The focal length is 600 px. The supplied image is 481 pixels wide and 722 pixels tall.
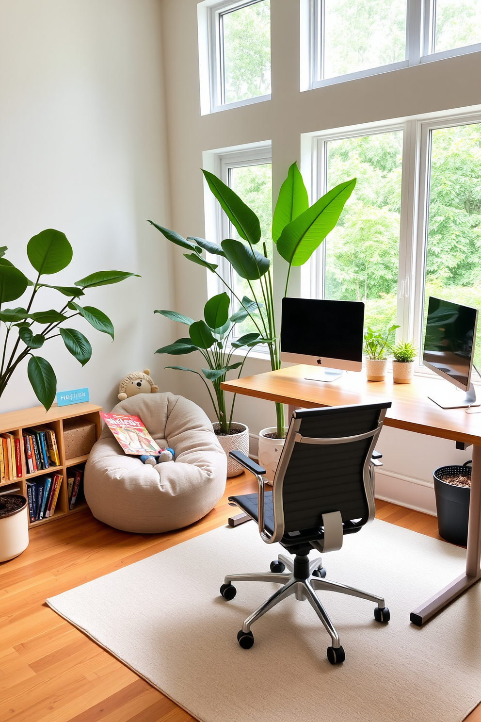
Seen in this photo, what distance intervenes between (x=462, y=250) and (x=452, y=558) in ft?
5.11

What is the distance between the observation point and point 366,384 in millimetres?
3070

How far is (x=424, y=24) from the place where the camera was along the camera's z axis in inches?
120

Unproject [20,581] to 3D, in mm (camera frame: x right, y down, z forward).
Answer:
(-1015, 1015, 2758)

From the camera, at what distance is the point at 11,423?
3.28 metres

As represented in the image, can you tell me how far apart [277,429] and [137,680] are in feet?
6.15

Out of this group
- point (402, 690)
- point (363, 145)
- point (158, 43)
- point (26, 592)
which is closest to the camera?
point (402, 690)

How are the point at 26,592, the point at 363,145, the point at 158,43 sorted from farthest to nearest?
the point at 158,43, the point at 363,145, the point at 26,592

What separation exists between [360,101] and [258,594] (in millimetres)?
2569

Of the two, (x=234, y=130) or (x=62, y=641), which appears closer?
(x=62, y=641)

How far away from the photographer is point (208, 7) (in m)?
4.09

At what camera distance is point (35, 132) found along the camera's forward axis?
353cm

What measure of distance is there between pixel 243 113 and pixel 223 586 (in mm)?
2880

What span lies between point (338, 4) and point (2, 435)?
10.0ft

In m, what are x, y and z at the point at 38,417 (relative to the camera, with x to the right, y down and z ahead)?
(-1.15, 0.32, 3.40)

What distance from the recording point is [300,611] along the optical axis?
245 centimetres

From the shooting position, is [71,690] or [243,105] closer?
[71,690]

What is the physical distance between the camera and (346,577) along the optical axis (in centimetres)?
268

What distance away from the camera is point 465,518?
2.88 m

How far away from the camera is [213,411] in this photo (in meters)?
4.50

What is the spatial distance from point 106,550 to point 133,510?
23 centimetres

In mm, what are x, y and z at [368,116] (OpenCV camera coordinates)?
(691, -1315, 3217)
